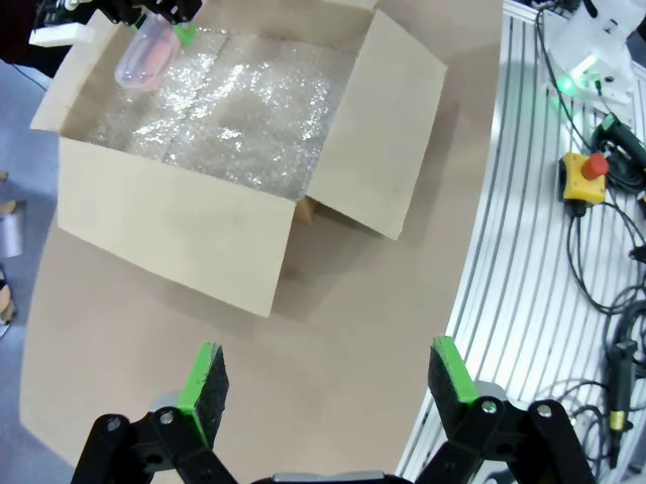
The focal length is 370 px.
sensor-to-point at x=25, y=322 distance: 141 centimeters
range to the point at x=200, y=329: 42 centimeters
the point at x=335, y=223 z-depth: 43 centimeters
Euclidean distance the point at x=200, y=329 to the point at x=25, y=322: 171 centimeters
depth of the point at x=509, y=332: 53 centimeters
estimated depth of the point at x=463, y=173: 42 centimeters
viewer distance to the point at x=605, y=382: 49 centimeters
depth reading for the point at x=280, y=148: 44 centimeters
